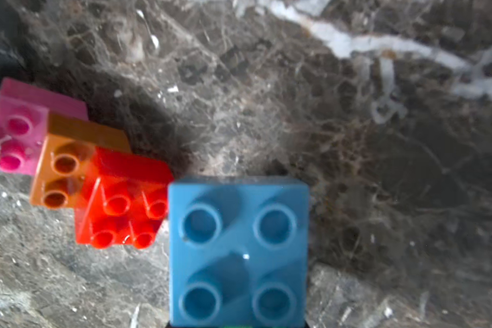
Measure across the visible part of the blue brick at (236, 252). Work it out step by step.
Physical size ≈ 3.4 cm
Endpoints: (170, 252), (307, 253)
Size in pixels = √((307 − 170)² + (253 − 252)²) = 137 px
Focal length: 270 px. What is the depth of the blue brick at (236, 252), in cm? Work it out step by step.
Distance = focal length × physical size / size in pixels = 270 × 3.4 / 137 = 6.7 cm
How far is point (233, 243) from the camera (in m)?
0.068
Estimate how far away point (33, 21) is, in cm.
13.3
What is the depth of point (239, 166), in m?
0.117
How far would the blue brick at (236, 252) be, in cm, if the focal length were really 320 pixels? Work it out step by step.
Distance = focal length × physical size / size in pixels = 320 × 3.4 / 137 = 7.9 cm
